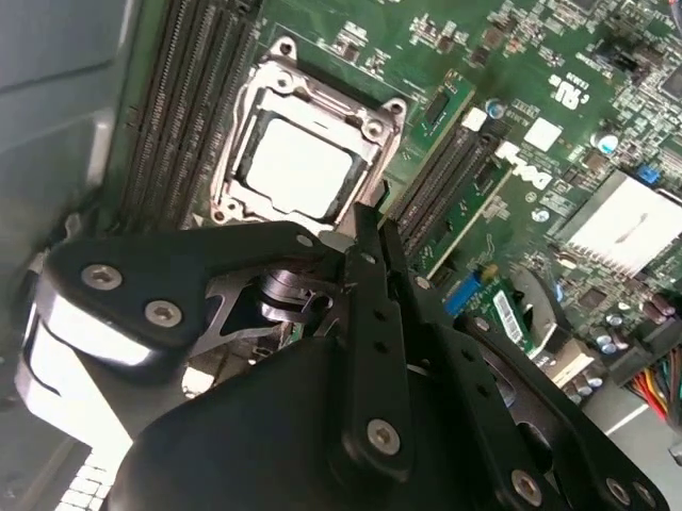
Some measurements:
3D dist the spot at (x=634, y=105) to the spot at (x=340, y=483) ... 208 millimeters.
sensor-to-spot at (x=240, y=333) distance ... 105 millimeters.
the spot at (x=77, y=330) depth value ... 70 millimeters.
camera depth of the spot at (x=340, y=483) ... 63 millimeters.
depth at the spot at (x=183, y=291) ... 81 millimeters.
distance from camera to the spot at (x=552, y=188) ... 210 millimeters.
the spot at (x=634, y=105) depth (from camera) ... 187 millimeters.
